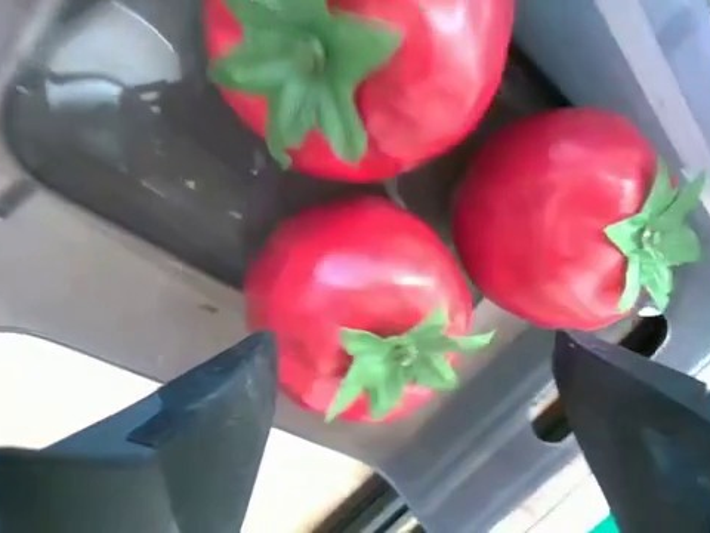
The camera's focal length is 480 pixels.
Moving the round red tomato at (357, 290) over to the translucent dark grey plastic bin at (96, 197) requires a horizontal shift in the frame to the left.
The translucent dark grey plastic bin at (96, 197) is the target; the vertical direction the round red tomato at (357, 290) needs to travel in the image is up.
